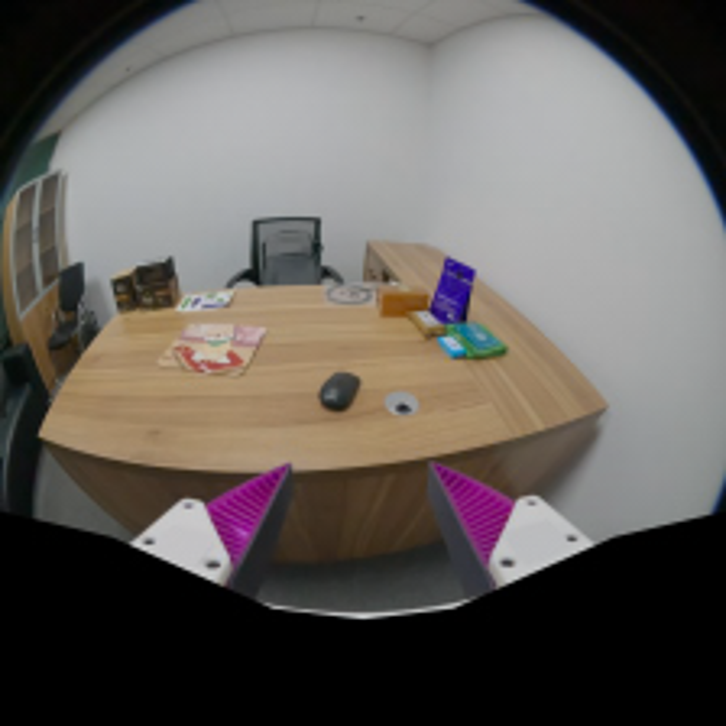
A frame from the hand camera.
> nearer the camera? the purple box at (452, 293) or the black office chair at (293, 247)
Checking the purple box at (452, 293) against the black office chair at (293, 247), the one with less depth is the purple box.
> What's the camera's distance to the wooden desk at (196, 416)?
The wooden desk at (196, 416) sits 0.469 meters from the camera.
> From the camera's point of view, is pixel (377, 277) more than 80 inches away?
no
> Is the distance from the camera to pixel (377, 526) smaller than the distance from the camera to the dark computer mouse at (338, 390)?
no
